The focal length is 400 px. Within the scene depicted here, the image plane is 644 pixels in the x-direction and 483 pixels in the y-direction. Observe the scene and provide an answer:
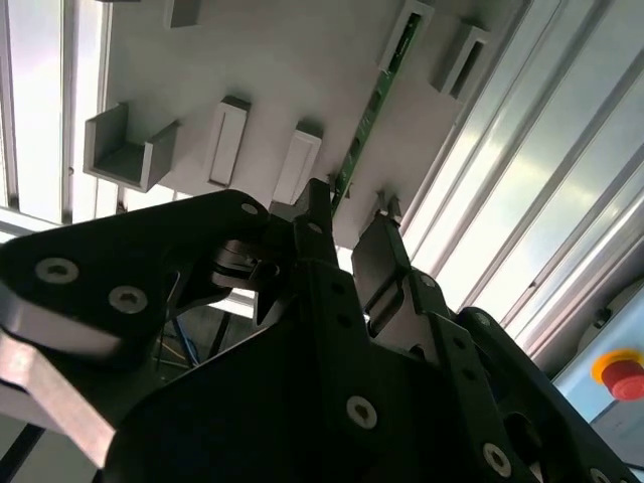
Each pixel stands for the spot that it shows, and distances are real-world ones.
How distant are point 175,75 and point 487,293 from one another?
27.4cm

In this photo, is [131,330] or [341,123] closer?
[131,330]

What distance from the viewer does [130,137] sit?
258 mm

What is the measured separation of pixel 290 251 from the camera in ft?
0.372

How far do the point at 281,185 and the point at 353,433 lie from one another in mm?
212

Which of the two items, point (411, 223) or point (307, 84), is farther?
point (411, 223)

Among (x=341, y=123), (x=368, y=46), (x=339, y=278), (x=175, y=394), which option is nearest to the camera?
(x=175, y=394)

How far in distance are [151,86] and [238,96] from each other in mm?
54

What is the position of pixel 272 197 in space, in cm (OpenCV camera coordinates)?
(-3.3, -2.8, 27.1)

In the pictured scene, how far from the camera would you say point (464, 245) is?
0.296 metres

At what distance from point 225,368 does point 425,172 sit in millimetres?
219

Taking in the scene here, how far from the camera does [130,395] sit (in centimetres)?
6.5

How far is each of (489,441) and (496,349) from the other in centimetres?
4.5

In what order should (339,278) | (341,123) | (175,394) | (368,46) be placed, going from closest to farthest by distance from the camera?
(175,394) → (339,278) → (368,46) → (341,123)

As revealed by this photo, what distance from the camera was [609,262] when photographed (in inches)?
11.63

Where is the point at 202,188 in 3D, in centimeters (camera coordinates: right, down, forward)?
(-8.1, -3.4, 27.3)

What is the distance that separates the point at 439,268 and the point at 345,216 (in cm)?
8.9

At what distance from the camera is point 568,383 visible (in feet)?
1.013

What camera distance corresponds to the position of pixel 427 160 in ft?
0.840

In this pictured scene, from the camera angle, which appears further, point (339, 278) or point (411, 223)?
point (411, 223)

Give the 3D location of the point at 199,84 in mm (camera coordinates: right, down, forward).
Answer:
(-72, -93, 238)

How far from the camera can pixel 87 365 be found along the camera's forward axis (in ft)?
0.215

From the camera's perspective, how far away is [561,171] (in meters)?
0.261
